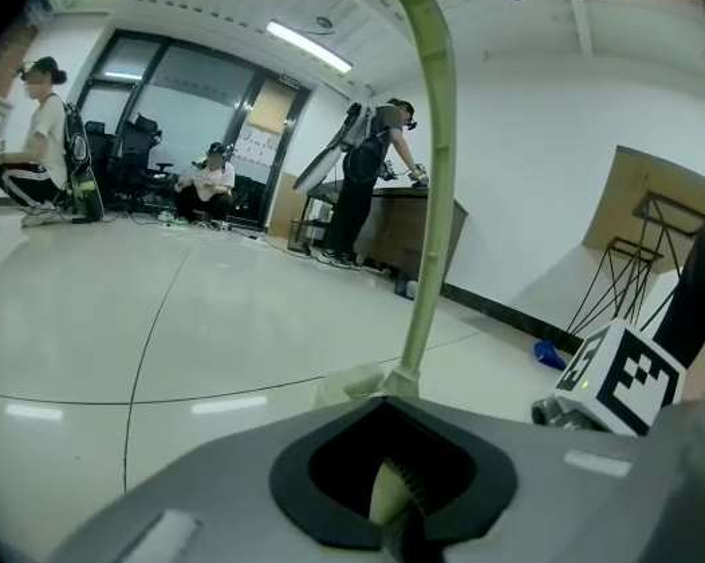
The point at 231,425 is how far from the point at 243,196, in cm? About 347.6 centimetres.
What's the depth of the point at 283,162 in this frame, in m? Looks like 2.857 metres.
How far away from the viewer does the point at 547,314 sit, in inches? The point at 547,314 sits about 37.2 inches away.
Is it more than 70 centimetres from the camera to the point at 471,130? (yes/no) Yes.
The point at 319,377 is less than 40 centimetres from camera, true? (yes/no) Yes.
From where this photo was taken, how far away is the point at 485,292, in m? Depth: 1.306 metres.
